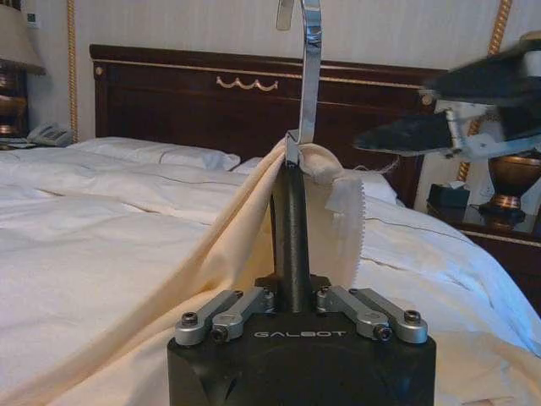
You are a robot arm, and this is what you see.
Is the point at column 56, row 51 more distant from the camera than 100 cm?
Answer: yes
